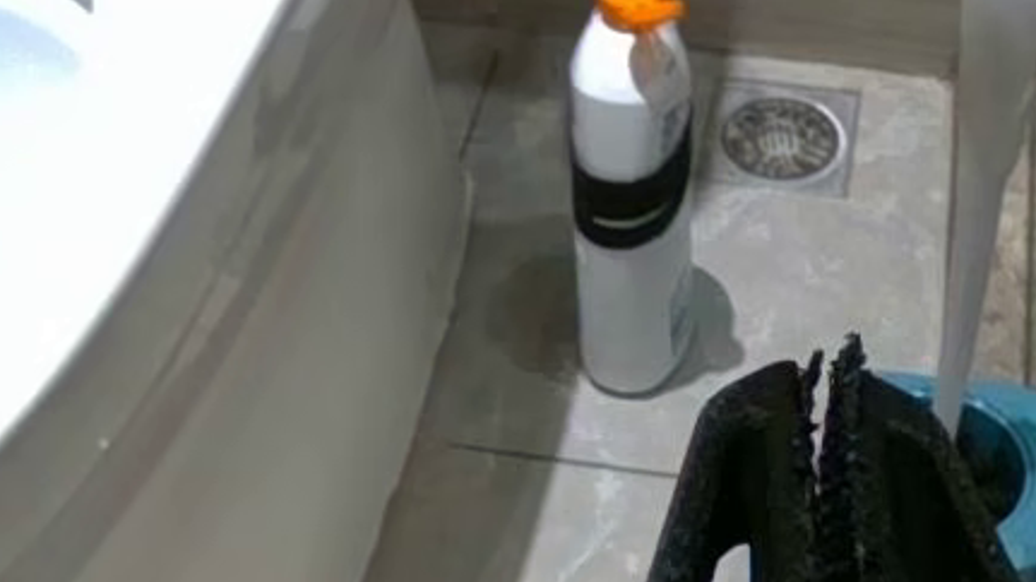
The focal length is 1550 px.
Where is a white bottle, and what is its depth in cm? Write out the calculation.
Pixel: (635, 191)
Edge pixels: (570, 179), (691, 179)
Apparent size = 691 − 570 = 121 px
Real size ≈ 6.2 cm
Distance from the camera = focal length × real size / apparent size = 1550 × 6.2 / 121 = 79.4 cm
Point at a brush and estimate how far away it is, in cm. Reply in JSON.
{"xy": [993, 107], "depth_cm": 51.0}
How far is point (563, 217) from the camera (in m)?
1.007
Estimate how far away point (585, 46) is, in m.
0.744
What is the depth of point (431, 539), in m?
0.867
